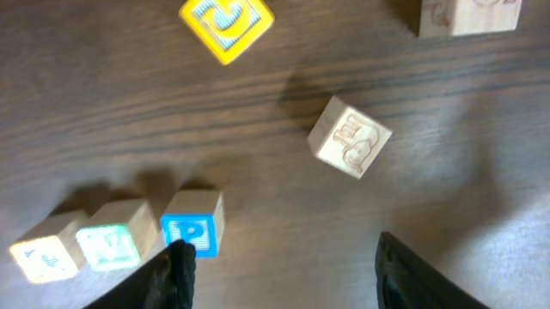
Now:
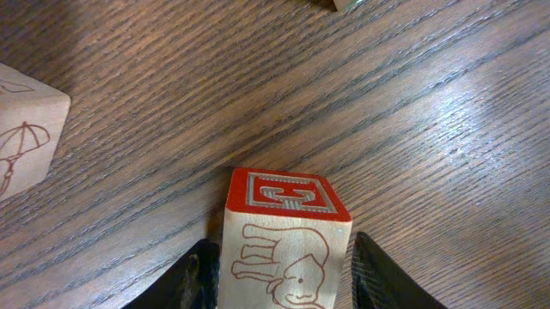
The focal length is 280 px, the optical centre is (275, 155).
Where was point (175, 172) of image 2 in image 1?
[301, 86]
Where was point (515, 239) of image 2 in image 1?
[449, 192]
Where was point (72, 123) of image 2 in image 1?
[264, 37]
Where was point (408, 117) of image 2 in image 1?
[427, 104]
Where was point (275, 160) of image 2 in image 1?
[353, 100]
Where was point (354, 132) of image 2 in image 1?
[398, 101]
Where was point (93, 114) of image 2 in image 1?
[277, 37]
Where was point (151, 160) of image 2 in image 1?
[293, 74]
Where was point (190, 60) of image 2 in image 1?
[339, 31]
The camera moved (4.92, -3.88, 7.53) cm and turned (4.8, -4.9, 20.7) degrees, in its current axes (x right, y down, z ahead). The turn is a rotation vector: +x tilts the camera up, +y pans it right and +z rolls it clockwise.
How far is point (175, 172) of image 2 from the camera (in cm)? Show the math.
Same point in image 1: (301, 86)
Lens distortion: small
With the camera's turn undone = (301, 86) rotated by (-4.8, 4.9, -20.7) degrees = (302, 101)
Disparity in x = 302 - 175 = 127 px
Pixels from centre = 302 - 275 = 27 px
Depth = (focal length · move right - pixels from centre · move ahead) / disparity = (280 · 4.92 - 27 · 7.53) / 127 = (1377.6 - 203.31) / 127 = 1174.29 / 127 = 9.2 cm
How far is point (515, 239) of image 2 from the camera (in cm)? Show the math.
Same point in image 1: (449, 192)
Lens distortion: small
With the camera's turn undone = (449, 192) rotated by (-4.8, 4.9, -20.7) degrees = (491, 146)
Disparity in y = 146 - 239 = -93 px
Pixels from centre = 146 - 155 = -9 px
Depth = (focal length · move down - pixels from centre · move ahead) / disparity = (280 · (-3.88) - (-9) · 7.53) / (-93) = (-1086.4 - (-67.77)) / (-93) = -1018.63 / (-93) = 11.0 cm
